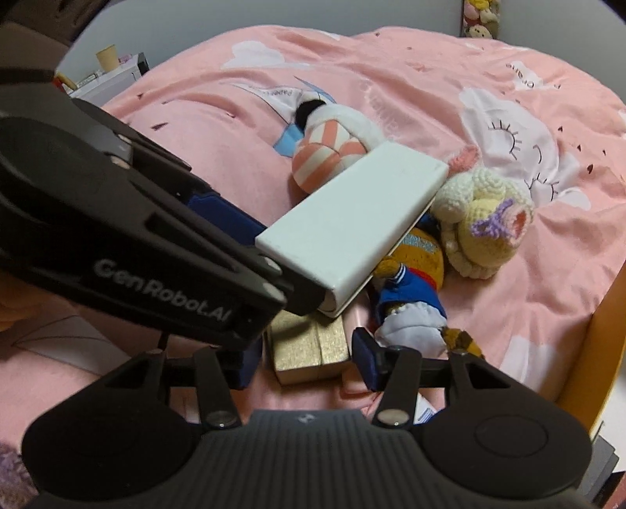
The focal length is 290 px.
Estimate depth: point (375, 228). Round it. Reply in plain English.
Roughly 0.17 meters.
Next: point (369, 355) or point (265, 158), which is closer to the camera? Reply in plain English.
Point (369, 355) is closer to the camera.
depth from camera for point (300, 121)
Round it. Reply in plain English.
Depth: 0.26 meters.
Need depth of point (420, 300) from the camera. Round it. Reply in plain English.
Approximately 0.17 meters.
